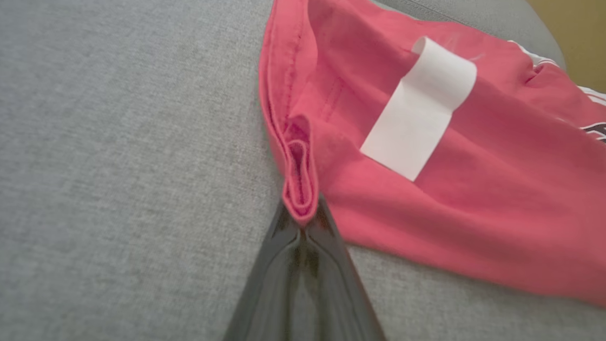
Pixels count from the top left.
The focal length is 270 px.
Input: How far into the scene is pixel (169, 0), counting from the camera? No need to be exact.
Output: It's about 147mm away.
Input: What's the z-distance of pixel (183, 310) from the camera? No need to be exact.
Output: It's roughly 74mm from the lens.
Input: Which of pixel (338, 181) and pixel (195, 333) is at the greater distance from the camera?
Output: Looks like pixel (338, 181).
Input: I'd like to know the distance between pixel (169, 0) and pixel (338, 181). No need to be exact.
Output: It's about 141mm.
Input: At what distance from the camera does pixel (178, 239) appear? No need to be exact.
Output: Around 82mm.
